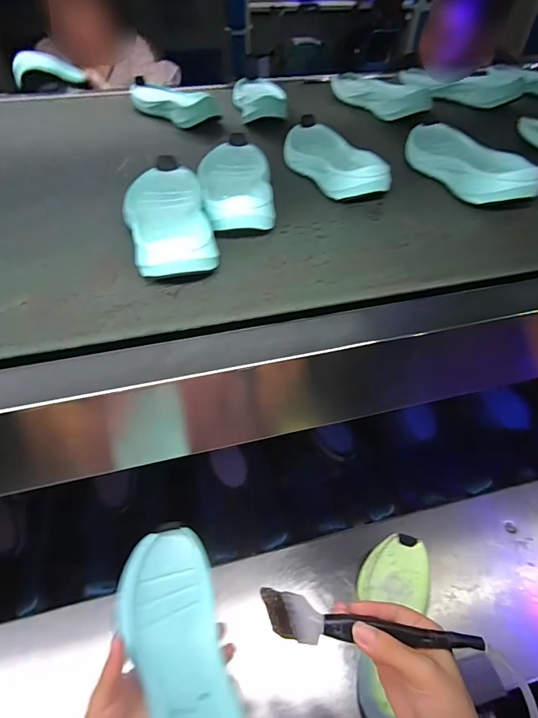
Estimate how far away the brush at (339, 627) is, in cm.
32.0
